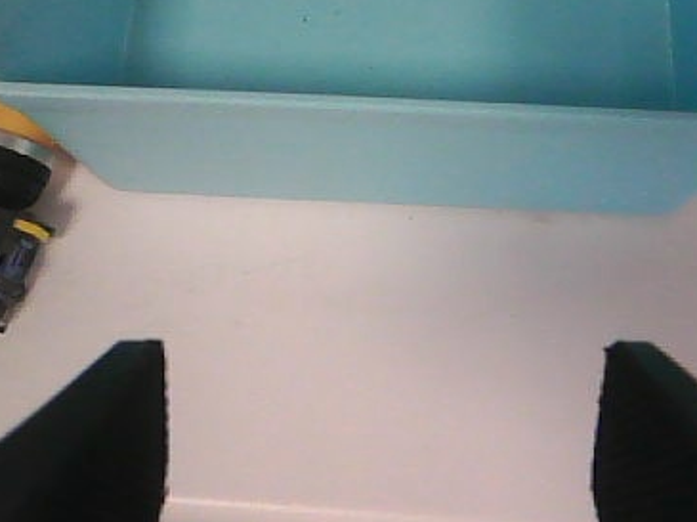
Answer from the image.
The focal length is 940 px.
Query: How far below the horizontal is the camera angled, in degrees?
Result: 75
